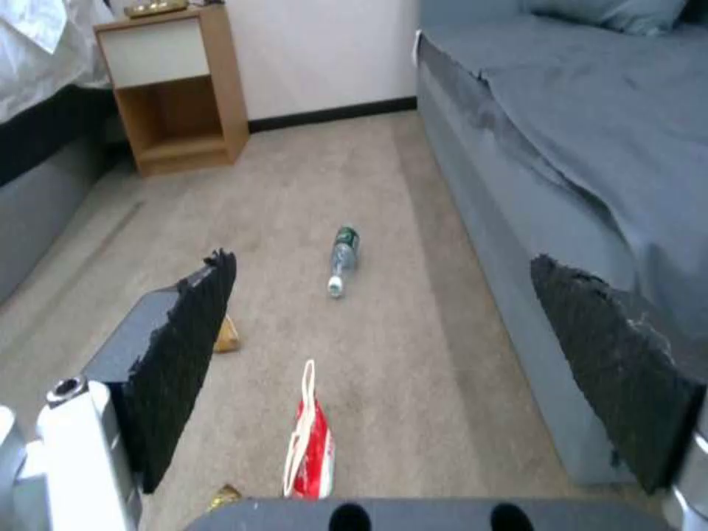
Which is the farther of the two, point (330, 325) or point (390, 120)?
point (390, 120)

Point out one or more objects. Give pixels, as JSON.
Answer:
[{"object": "red-and-white packet", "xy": [310, 442]}, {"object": "small clear bottle", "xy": [343, 259]}]

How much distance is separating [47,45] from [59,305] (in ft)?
1.933

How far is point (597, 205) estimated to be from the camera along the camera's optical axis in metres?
0.375

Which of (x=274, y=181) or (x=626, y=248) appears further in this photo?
(x=274, y=181)

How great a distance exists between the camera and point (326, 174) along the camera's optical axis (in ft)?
4.371

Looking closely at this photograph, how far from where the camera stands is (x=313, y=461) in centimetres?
53.4

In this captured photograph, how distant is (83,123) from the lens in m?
1.316

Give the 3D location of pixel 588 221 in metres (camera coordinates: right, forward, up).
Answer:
(0.252, 0.382, 0.037)

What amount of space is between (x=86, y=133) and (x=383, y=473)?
1596 millimetres

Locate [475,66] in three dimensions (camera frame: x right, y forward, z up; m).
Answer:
(0.269, 0.790, 0.334)

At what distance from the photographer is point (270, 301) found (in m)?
0.849

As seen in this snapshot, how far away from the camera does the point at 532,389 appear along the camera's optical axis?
59.3 centimetres

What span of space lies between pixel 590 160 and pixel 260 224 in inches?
35.35

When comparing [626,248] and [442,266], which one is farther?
[442,266]

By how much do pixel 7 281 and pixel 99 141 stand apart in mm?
773

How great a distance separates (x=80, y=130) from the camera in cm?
129.6

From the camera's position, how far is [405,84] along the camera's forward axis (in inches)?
67.47
